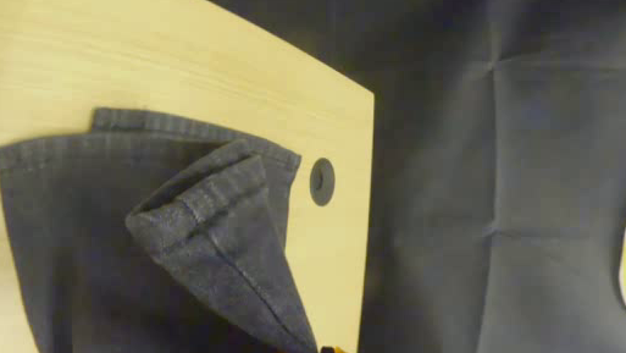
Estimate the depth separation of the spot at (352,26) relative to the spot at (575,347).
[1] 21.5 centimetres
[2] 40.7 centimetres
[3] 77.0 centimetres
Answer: 2
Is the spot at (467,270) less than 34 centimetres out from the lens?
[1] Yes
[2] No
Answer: 2
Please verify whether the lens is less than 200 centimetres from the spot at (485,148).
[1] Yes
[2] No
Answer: 1
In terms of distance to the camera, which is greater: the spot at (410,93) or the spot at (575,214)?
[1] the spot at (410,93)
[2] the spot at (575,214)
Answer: 1
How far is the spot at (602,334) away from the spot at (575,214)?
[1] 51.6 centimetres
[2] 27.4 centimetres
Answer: 2
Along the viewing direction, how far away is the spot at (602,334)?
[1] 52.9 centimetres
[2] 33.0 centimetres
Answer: 1
